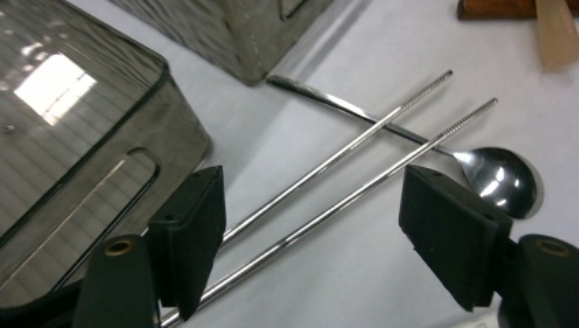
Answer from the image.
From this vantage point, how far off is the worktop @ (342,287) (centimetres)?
Around 16.1 cm
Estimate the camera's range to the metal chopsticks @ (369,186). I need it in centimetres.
Around 17.9 cm
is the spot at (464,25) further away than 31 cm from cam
Nope
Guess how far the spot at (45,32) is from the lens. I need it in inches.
Around 9.2 in
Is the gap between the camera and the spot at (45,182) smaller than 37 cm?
Yep
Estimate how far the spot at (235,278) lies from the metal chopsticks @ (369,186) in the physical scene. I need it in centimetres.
Around 9.4 cm
